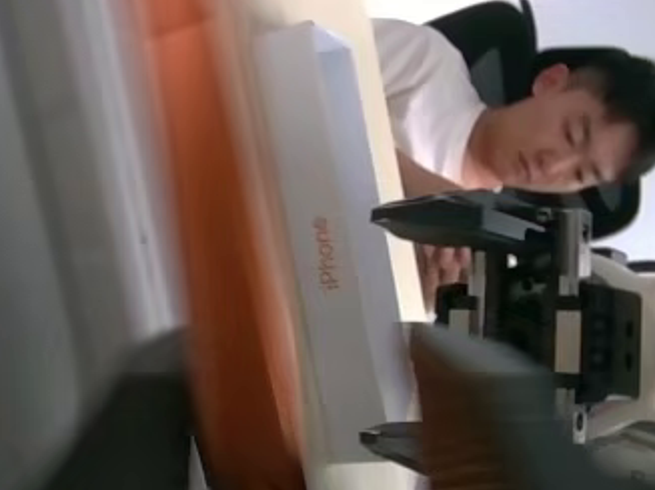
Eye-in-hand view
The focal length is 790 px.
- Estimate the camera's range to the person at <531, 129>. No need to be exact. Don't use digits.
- one hundred one centimetres
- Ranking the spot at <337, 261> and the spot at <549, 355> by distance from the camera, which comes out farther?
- the spot at <337, 261>
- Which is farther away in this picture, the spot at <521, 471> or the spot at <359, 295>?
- the spot at <359, 295>
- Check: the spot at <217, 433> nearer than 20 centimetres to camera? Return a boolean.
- true
